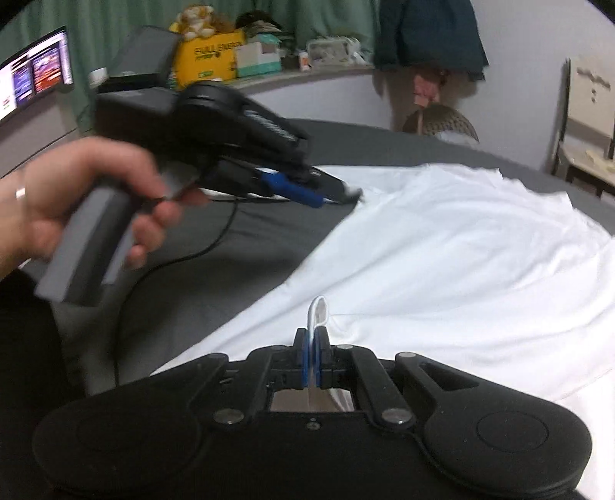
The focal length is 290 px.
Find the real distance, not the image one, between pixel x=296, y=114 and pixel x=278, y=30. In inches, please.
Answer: 26.9 inches
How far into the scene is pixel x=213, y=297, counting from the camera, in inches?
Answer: 9.8 inches
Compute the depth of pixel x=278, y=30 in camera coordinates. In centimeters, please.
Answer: 110.6 centimeters
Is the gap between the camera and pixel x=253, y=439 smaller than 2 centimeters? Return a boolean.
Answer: false
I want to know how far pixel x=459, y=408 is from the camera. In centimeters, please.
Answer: 5.4 centimeters
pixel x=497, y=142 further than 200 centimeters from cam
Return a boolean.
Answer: false
